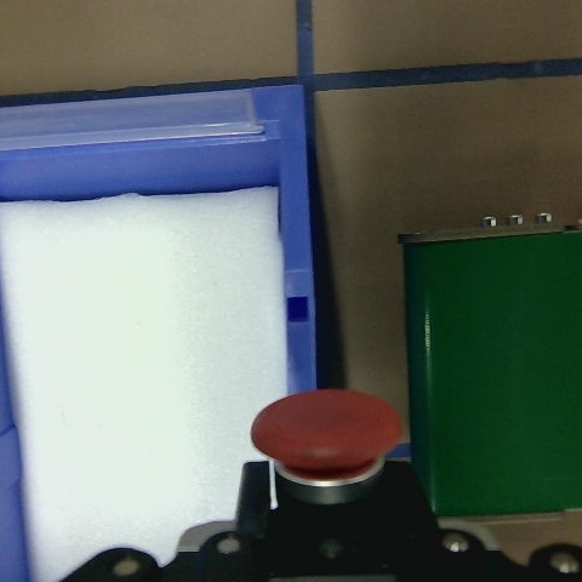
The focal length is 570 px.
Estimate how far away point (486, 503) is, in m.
0.32
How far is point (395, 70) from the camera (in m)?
0.35
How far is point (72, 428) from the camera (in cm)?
35.3
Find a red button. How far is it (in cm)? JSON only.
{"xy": [321, 433], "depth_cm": 14.3}
